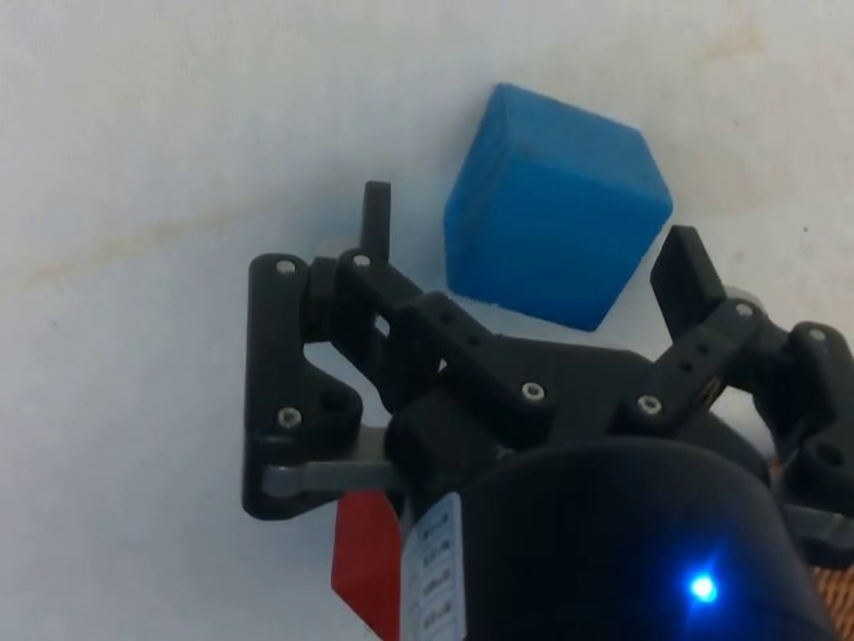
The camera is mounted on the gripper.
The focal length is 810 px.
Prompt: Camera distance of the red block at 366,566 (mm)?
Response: Around 327 mm.

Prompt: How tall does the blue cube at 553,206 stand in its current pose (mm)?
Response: Its top is 52 mm up.

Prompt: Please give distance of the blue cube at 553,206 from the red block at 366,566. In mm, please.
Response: It's about 177 mm.

